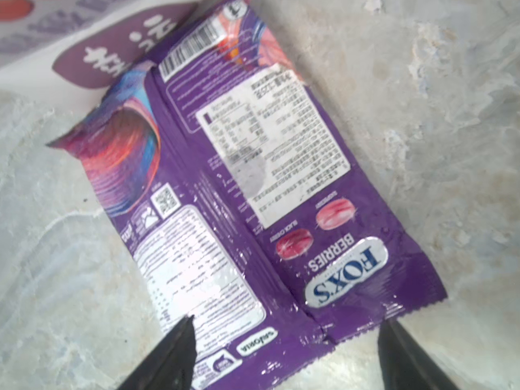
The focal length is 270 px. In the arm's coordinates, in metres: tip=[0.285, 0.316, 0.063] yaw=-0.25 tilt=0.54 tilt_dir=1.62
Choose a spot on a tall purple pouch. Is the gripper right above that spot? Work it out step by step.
Tall purple pouch: at (269, 244)
Where the gripper would land: (306, 296)
Gap right in the picture ~ -0.017 m
Gap up in the picture ~ 0.022 m
Picture right, in the arm's axes = (cos(yaw), sin(yaw)) = (cos(-0.25), sin(-0.25)) = (0.969, -0.247)
Picture up, in the arm's axes = (-sin(yaw), cos(yaw)) = (0.247, 0.969)
Move = gap right * picture right + gap up * picture up = -0.017 * (0.969, -0.247) + 0.022 * (0.247, 0.969) = (-0.011, 0.026) m
Target = tip + move = (0.285, 0.316) + (-0.011, 0.026) = (0.274, 0.342) m
Length of the move = sqrt((-0.011)**2 + 0.026**2) = 0.028 m
Lined up (within 0.02 m)? 0.028 >= 0.02, so no
